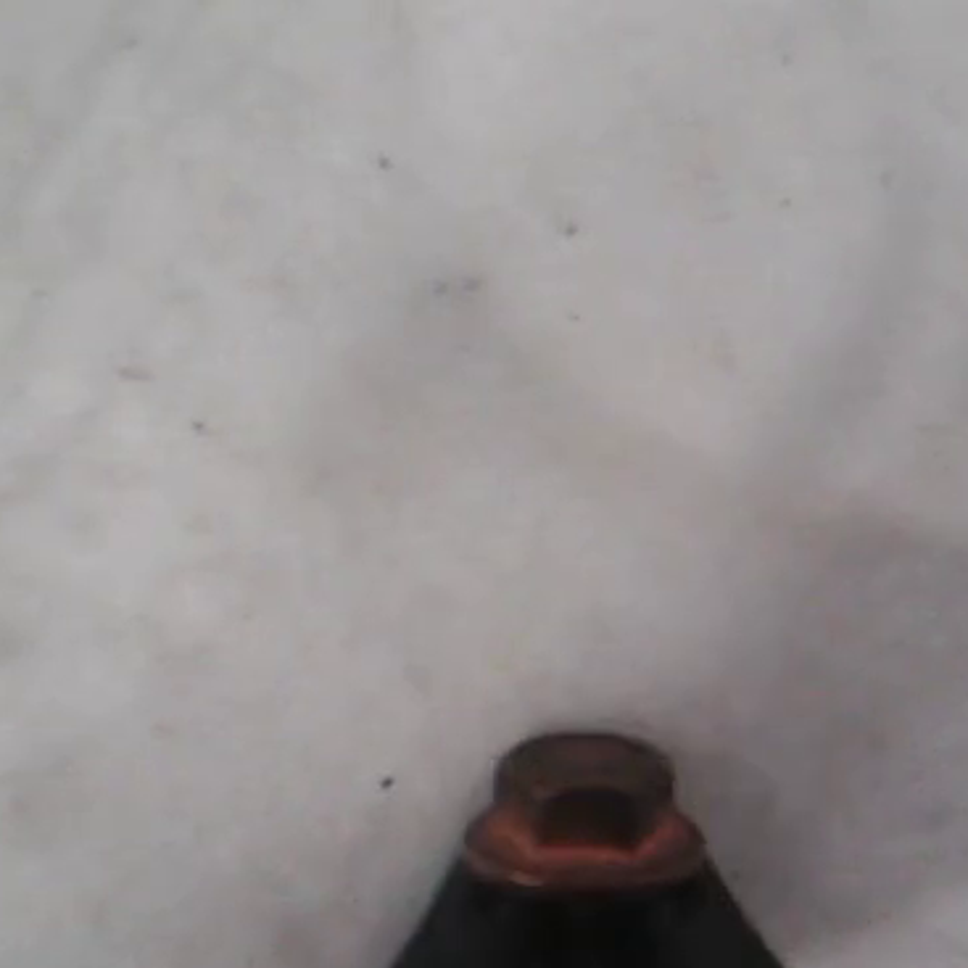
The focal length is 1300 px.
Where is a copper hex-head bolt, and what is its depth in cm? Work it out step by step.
Position in the image: (581, 818)
Endpoints: (484, 812), (681, 812)
Span in pixels = 681 − 484 = 197 px
Actual span ≈ 1.7 cm
Distance = focal length × actual span / span in pixels = 1300 × 1.7 / 197 = 11.2 cm
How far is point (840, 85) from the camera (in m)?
0.114
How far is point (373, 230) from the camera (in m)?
0.112
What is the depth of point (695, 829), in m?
0.116
